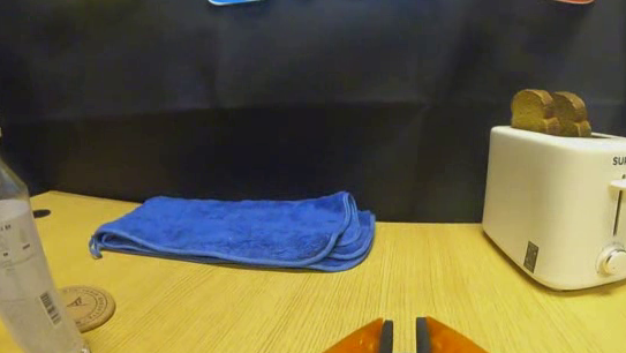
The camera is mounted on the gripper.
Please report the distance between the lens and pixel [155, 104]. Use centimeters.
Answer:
54.0 centimeters
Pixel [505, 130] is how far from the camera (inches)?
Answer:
14.8 inches
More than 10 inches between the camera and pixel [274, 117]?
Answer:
yes
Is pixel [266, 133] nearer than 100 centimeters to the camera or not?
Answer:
yes
